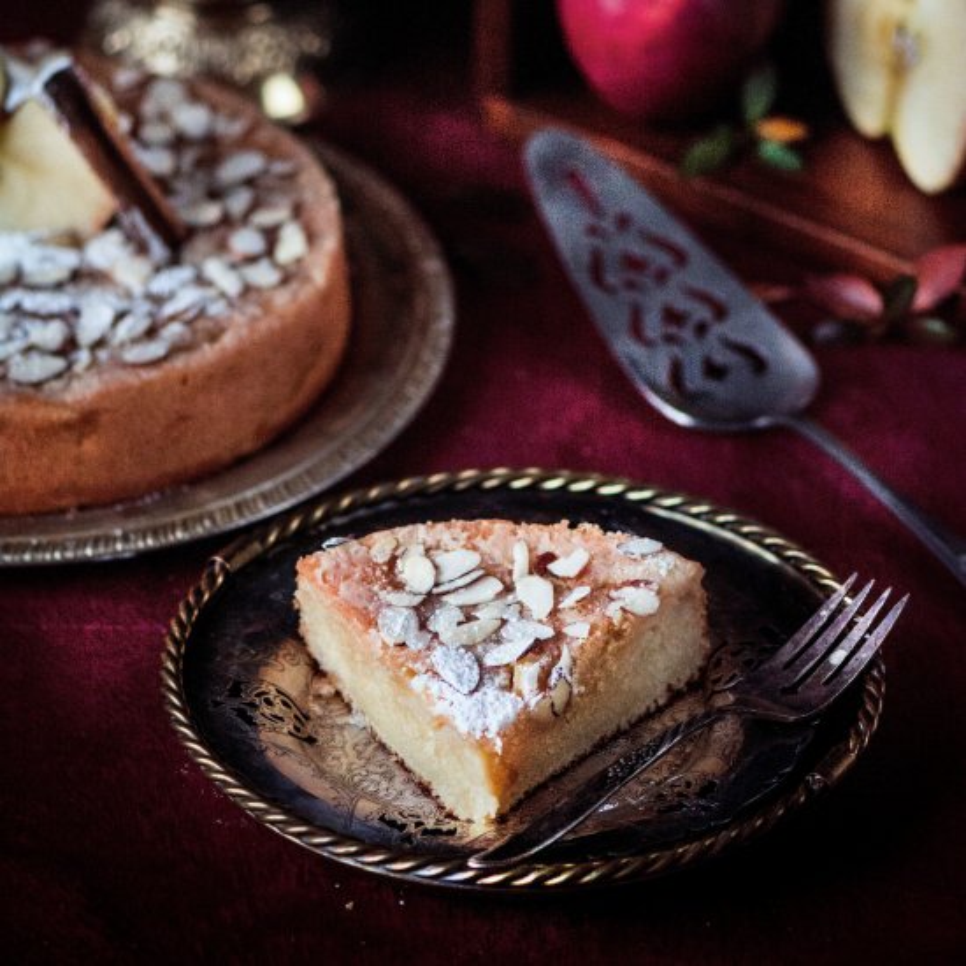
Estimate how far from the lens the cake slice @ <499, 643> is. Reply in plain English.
The depth is 0.581 m.
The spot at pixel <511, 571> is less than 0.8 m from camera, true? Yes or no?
yes
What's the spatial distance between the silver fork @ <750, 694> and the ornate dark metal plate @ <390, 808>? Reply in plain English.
About 0.099 m, straight-line.
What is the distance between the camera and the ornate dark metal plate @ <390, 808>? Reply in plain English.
The ornate dark metal plate @ <390, 808> sits about 0.571 m away.
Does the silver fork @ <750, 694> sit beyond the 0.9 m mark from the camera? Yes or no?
no
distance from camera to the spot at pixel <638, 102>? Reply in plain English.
It's roughly 0.843 m from the lens.
